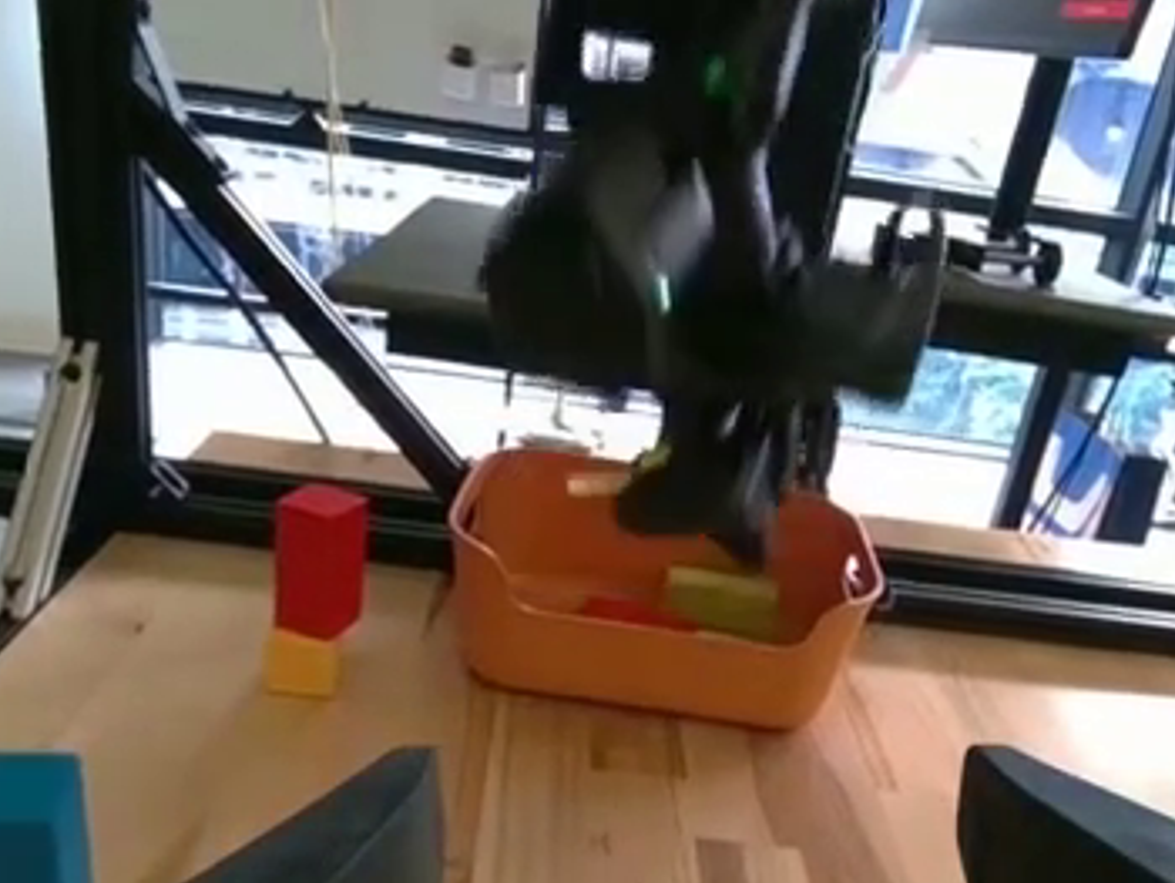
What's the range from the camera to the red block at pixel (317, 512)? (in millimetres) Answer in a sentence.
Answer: The range from the camera to the red block at pixel (317, 512) is 469 mm.
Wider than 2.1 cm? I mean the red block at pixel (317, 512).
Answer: Yes.
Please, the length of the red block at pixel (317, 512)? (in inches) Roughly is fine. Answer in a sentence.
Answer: At its longest, the red block at pixel (317, 512) measures roughly 3 in.
